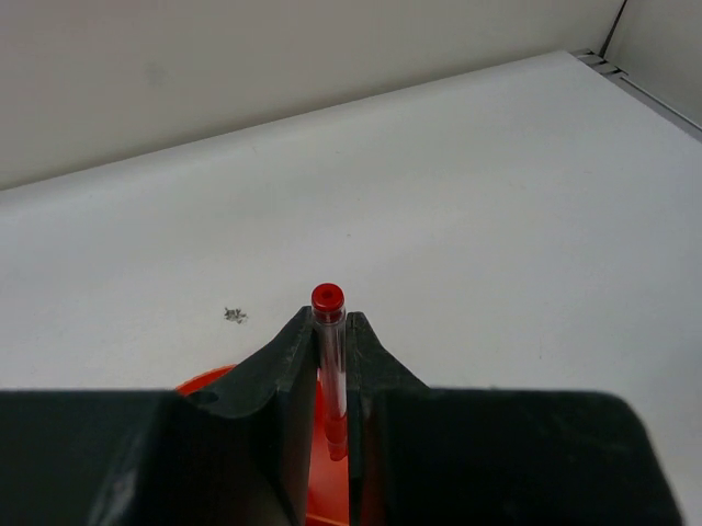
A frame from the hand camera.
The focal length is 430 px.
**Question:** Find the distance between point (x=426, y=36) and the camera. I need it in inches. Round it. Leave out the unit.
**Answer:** 22

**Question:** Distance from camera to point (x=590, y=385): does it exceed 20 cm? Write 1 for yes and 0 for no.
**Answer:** 1

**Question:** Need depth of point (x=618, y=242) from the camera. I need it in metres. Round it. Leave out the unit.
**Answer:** 0.44

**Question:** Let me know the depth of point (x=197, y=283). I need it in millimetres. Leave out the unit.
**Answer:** 403

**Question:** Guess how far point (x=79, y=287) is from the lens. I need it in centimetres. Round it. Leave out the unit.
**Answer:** 40

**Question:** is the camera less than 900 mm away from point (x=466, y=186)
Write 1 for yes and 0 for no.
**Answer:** 1

